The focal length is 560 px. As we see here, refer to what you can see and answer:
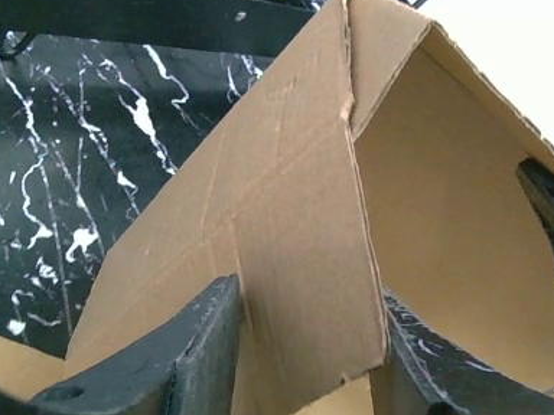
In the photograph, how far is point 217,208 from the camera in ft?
0.555

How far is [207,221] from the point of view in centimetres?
17.1

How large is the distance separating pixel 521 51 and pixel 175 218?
0.550 m

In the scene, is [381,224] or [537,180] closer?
[537,180]

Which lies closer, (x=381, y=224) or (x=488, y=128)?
(x=488, y=128)

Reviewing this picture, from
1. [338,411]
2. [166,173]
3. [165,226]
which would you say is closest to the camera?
[165,226]

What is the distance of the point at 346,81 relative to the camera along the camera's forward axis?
0.138 meters

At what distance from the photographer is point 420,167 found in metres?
0.207

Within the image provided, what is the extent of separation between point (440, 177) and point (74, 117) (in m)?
0.209

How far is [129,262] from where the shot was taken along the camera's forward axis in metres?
0.228

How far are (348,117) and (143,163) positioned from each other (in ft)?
0.723

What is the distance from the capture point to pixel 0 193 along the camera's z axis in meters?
0.268

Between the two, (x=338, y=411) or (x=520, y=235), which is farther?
(x=338, y=411)

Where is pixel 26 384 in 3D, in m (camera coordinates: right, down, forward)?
(-0.100, 0.071, 0.227)

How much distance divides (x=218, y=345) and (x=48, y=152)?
0.719 feet

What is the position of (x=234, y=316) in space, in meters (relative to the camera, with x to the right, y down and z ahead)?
(-0.010, 0.026, 0.133)

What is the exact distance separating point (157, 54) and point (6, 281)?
20.2 centimetres

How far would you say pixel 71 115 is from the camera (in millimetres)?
317

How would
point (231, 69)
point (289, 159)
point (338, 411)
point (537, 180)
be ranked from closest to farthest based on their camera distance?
point (289, 159) < point (537, 180) < point (338, 411) < point (231, 69)

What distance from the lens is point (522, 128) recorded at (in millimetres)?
157

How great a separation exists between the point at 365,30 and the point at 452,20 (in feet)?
1.883

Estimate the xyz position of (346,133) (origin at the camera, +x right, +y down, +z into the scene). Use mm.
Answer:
(16, -17, 127)

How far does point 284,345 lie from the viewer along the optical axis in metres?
0.129
